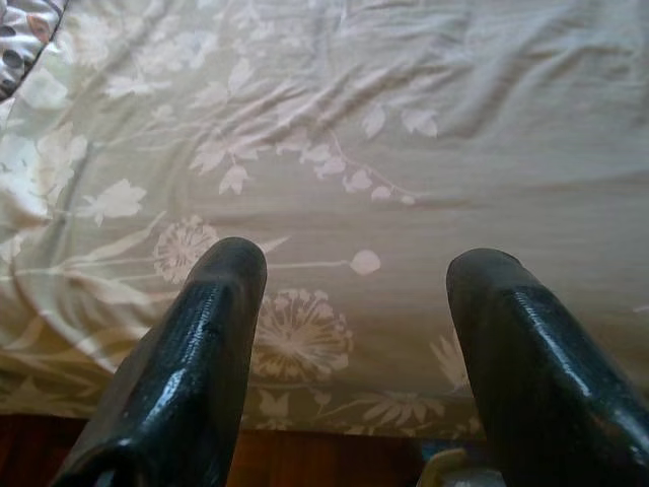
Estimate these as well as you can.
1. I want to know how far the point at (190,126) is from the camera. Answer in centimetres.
Depth: 39.7 centimetres.
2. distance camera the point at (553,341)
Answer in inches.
Somewhere near 2.4 inches.
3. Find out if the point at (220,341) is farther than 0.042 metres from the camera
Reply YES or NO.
YES
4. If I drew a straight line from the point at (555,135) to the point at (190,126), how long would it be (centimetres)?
I'd say 33.5 centimetres.
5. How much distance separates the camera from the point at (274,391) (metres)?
0.348 metres from the camera.
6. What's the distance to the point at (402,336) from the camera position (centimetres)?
30.1 centimetres, roughly.
